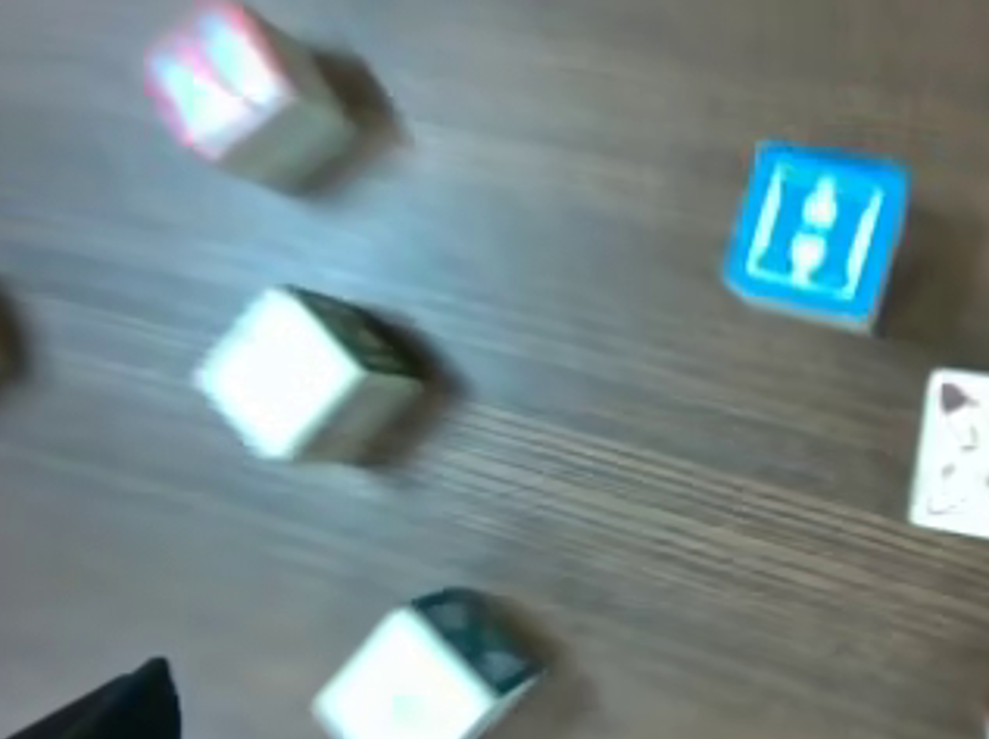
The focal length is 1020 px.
Is the blue-X cream cube at (818,229) more than 1 cm in width?
yes
Let me know the depth of the small wooden cube at (251,107). (Unit: cm) Tell me briefly.
23.8 cm from the camera.
What's the camera depth reading for the blue-X cream cube at (818,229)? (Unit: cm) Tell me briefly.
Roughly 20.0 cm from the viewpoint.
